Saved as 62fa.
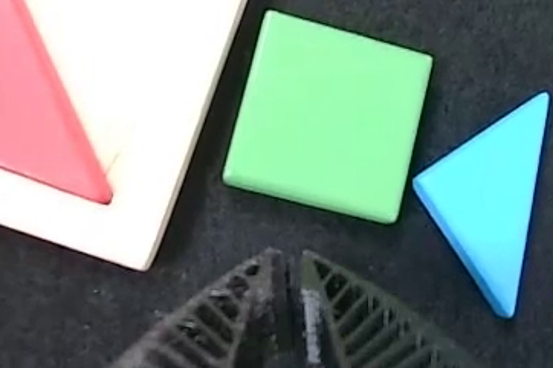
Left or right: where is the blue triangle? right
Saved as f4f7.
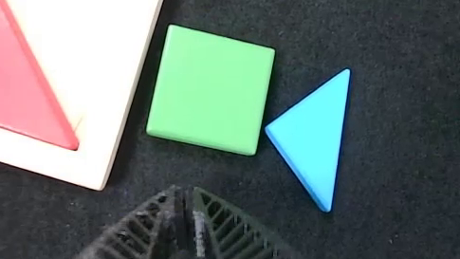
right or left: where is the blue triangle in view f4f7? right
